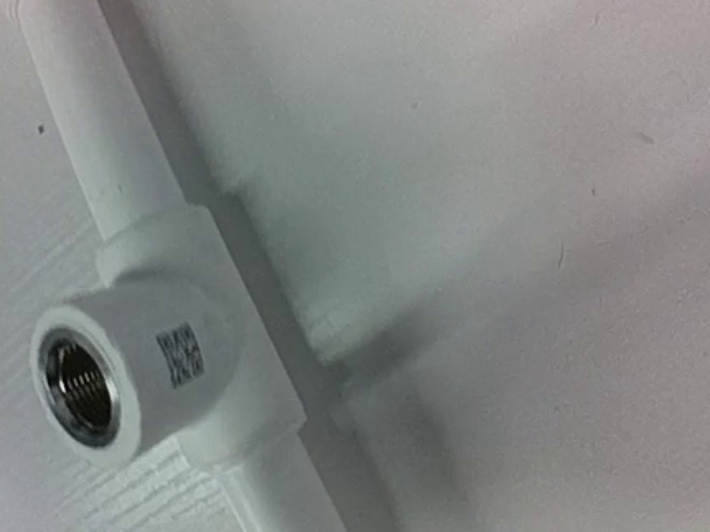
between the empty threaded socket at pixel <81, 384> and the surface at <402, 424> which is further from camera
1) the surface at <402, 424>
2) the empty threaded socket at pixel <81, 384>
1) the surface at <402, 424>
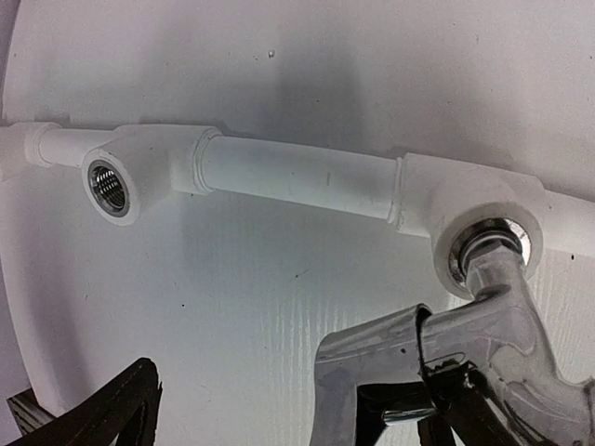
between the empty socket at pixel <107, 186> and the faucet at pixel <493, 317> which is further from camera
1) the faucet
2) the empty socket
2) the empty socket
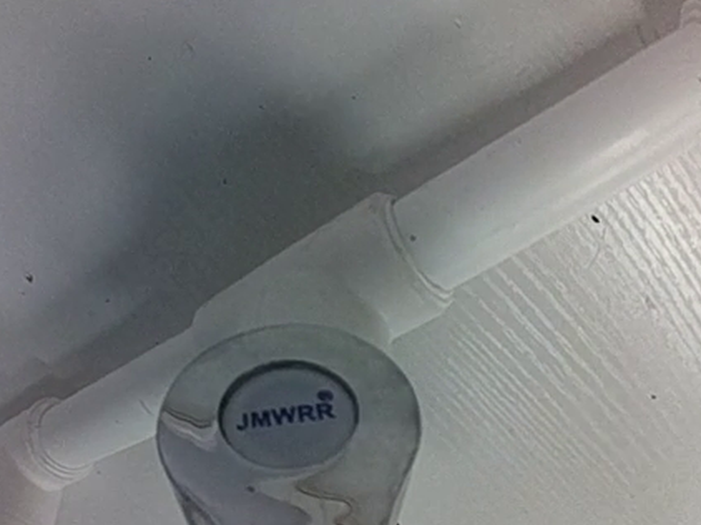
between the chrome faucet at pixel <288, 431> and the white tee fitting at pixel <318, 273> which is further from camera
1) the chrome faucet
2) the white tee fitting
2) the white tee fitting
